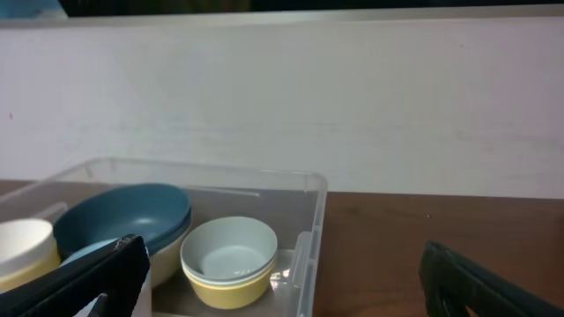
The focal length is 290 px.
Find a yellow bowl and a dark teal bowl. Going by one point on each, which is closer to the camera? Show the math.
Yellow bowl: pixel (224, 298), depth ≈ 32.0 cm
Dark teal bowl: pixel (144, 210), depth ≈ 42.6 cm
Compare the depths: 32.0 < 42.6
Closer: yellow bowl
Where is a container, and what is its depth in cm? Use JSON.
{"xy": [277, 197], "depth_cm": 41.1}
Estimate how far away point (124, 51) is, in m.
0.567
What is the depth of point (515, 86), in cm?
50.2
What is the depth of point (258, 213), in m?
0.423
